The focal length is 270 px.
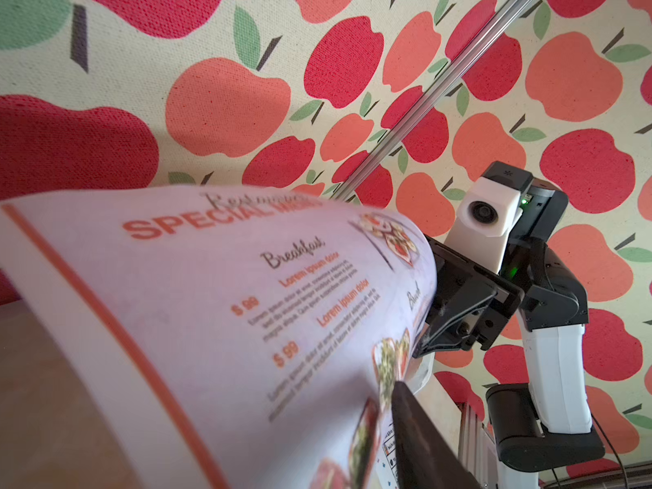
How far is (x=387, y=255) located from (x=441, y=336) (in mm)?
115

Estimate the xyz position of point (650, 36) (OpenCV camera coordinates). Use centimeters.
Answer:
(64.2, -38.5, 51.3)

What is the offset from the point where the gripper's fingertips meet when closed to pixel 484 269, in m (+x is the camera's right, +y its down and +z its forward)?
(0.124, -0.031, 0.120)

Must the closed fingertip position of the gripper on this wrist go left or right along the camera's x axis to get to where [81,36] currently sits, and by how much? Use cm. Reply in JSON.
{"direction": "left", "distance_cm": 18.1}

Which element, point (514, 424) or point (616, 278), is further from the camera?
point (616, 278)

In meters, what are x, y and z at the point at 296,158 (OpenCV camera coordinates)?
(-0.061, -0.165, 0.558)

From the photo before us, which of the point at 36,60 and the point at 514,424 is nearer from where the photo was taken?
the point at 36,60

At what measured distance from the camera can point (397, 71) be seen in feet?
1.81

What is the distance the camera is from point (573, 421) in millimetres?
324

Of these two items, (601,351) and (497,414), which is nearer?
(497,414)

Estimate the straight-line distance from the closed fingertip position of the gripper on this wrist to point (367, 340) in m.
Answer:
0.02

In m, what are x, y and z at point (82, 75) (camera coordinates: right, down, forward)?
(-0.192, -0.126, 0.221)

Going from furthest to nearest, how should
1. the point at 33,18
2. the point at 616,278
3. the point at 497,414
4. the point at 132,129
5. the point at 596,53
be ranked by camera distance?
the point at 616,278, the point at 596,53, the point at 497,414, the point at 132,129, the point at 33,18

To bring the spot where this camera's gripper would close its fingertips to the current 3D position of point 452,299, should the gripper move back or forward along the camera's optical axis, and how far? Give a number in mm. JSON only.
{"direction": "forward", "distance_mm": 102}

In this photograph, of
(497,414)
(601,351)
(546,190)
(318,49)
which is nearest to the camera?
(546,190)

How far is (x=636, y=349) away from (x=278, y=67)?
946mm

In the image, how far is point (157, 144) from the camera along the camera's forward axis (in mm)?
316

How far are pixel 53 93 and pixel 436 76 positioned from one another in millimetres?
736

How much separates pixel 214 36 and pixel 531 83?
70.7 cm

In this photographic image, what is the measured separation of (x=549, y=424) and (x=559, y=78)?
66.3 centimetres

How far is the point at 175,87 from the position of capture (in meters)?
0.28

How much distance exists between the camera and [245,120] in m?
0.38

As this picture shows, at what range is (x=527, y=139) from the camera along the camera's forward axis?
643 millimetres

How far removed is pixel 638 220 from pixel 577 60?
35.2 cm

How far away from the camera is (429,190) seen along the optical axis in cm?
78.0

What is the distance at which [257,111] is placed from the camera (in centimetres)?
38.3

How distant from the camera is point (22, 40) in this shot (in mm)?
185
